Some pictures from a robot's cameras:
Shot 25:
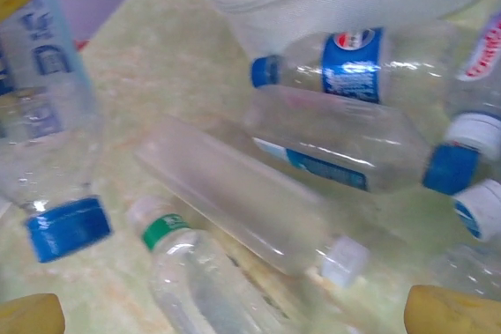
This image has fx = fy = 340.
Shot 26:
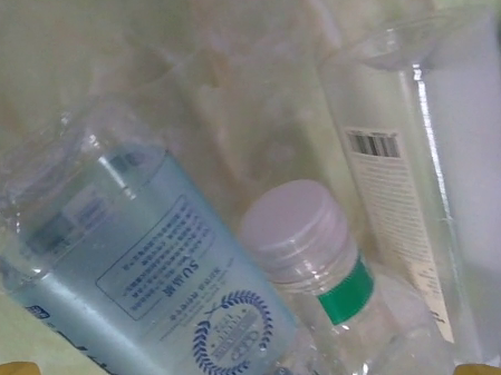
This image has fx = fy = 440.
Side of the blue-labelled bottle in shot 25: left.
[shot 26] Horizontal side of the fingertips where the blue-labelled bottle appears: left
